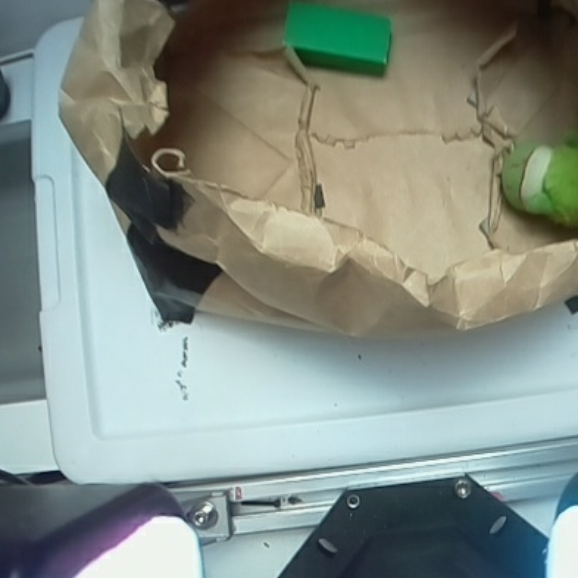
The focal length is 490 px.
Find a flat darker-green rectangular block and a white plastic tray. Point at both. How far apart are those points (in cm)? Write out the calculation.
Flat darker-green rectangular block: at (337, 37), depth: about 27.9 cm
White plastic tray: at (352, 402), depth: about 28.4 cm
Gap across the image: about 21.5 cm
Depth gap = 28.4 - 27.9 = 0.5 cm
Straight-line distance = sqrt(gap across the image^2 + depth gap^2) = sqrt(21.5^2 + 0.5^2) = 21.5 cm
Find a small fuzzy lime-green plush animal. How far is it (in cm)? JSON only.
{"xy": [568, 177], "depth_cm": 24.4}
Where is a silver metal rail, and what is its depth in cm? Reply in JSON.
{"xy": [527, 474], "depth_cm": 28.3}
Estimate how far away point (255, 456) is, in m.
0.281
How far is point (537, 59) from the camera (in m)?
0.280
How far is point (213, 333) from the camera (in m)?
0.286
